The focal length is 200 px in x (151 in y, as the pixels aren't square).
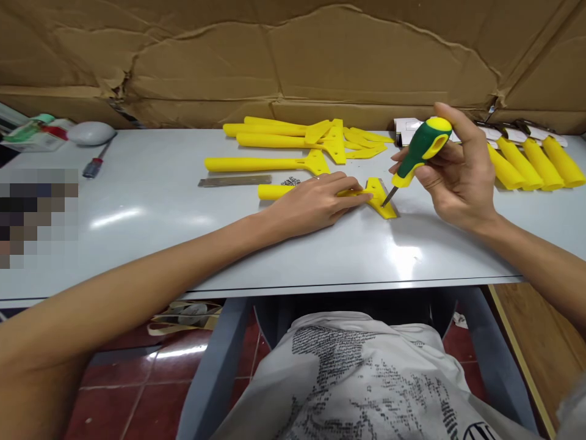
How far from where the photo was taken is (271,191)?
28.4 centimetres

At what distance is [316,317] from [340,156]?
17.51 inches

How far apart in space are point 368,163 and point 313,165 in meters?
0.096

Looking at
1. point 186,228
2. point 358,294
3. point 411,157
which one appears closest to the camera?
point 411,157

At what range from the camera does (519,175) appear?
8.29 inches

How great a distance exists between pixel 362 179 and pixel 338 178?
8.1cm

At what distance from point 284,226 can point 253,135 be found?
24.2 cm

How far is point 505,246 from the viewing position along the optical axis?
153mm

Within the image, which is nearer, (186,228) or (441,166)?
(441,166)

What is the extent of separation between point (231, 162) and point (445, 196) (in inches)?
12.63

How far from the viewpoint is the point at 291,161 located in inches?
13.43

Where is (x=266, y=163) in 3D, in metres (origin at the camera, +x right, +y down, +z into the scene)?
(-0.039, -0.121, 0.348)

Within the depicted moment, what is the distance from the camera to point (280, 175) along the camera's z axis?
34.8cm

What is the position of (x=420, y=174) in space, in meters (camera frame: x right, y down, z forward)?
(0.121, -0.061, 0.164)

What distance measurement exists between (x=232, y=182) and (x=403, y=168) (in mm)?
271

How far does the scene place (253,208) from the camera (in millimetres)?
328

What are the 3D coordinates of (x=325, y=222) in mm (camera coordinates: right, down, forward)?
(39, 3, 242)

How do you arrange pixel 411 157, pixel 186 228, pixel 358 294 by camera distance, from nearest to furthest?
pixel 411 157 < pixel 186 228 < pixel 358 294

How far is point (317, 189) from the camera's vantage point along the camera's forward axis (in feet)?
0.729

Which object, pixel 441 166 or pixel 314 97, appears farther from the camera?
pixel 314 97

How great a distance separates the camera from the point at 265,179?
34.5cm

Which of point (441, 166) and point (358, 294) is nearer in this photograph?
point (441, 166)

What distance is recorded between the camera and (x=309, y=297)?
0.507m
